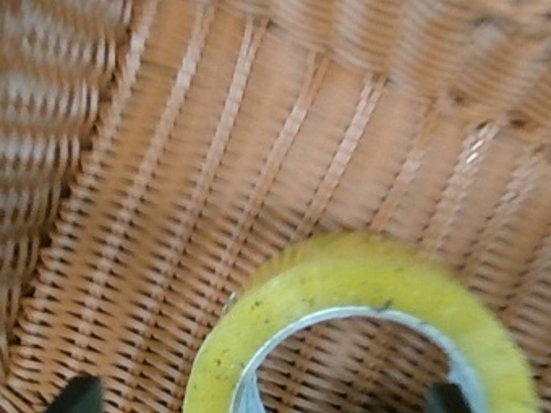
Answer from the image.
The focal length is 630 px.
Which one's further back, the spot at (213, 101) or the spot at (41, 10)?
Answer:
the spot at (213, 101)
What is the distance between the camera and the spot at (216, 203)? No need to be exact.
Answer:
24 cm
How far does the spot at (213, 101) sit from the spot at (389, 232)? No need to be exact.
Answer:
8 cm
What depth would a depth sensor at the camera report for the spot at (488, 12)? No need to be exact.
Answer:
18 cm
the depth at the spot at (0, 370)? No need to be exact.
Answer:
25 cm
